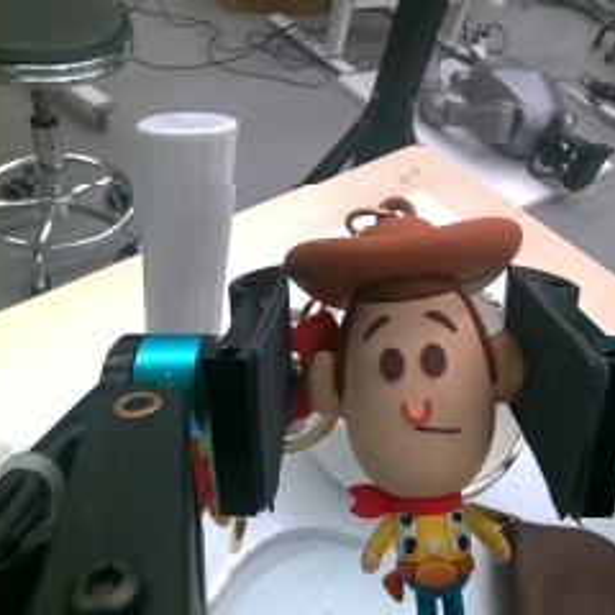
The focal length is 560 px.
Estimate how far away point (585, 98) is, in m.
2.677
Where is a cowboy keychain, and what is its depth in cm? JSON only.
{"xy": [416, 385], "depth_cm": 9.5}
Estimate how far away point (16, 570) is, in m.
0.058
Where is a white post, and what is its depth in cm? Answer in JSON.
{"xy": [188, 216], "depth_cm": 12.0}
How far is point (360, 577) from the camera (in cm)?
30.8
